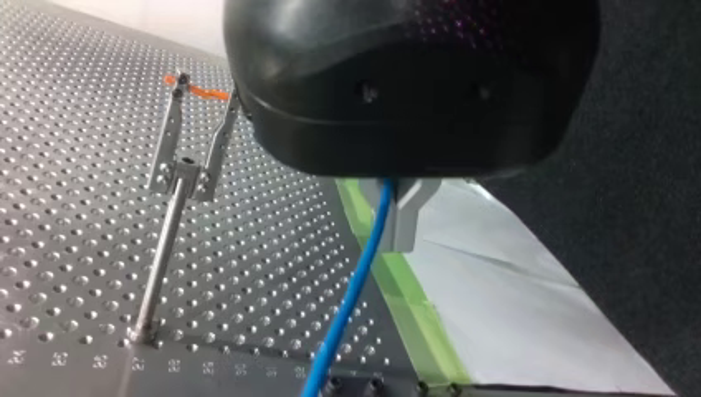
### distance from camera to the orange-tipped clip at 169,138? No need to be exact. Use a full sentence.
Judging by eye, the orange-tipped clip at 169,138 is 24 cm from the camera.

### Hey, which is nearer the camera, pixel 134,217 or pixel 665,91? Use a full sentence.
Pixel 134,217 and pixel 665,91 differ in depth, and the closer of them is pixel 134,217.

### Depth of pixel 326,333 from the viewer? No need to be exact. Use a full sentence.
The distance from the camera to pixel 326,333 is 37 cm.

### Give me the range from the camera to pixel 447,272. No need to be exact. Use a full sentence.
Seen from the camera, pixel 447,272 lies at a depth of 53 cm.

### Find the real distance, not the image one, between the orange-tipped clip at 169,138 and pixel 506,196. No need to be exact. Use a full sentence.
The vector from the orange-tipped clip at 169,138 to pixel 506,196 has a length of 72 cm.

### From where this photo was taken, how far away is pixel 506,196? No need to be exact. Use a full sentence.
The camera sees pixel 506,196 at a depth of 87 cm.

